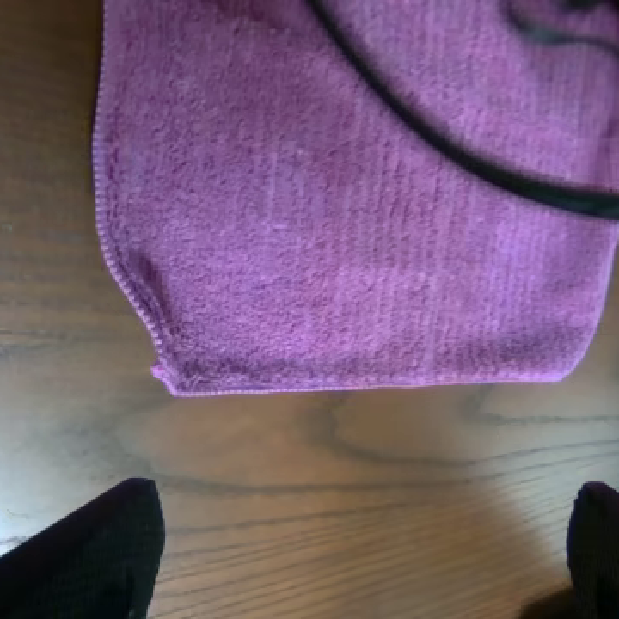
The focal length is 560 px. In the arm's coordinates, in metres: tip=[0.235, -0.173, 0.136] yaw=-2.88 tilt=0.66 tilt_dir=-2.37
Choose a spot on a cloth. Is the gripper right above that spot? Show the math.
Cloth: pixel (327, 265)
Spot straight below the gripper: (144, 347)
Gap right in the picture ≈ 0.080 m
Gap up in the picture ≈ 0.029 m
Picture right, in the arm's axes = (cos(yaw), sin(yaw)) = (cos(-2.88), sin(-2.88)) = (-0.966, -0.259)
Picture up, in the arm's axes = (-sin(yaw), cos(yaw)) = (0.259, -0.966)
Move = gap right * picture right + gap up * picture up = 0.080 * (-0.966, -0.259) + 0.029 * (0.259, -0.966) = (-0.070, -0.049) m
Goal = tip + move = (0.235, -0.173) + (-0.070, -0.049) = (0.165, -0.222) m
Length of the move = sqrt((-0.070)^2 + (-0.049)^2) = 0.085 m
Lined up (within 0.02 m)? 0.085 >= 0.02, so no
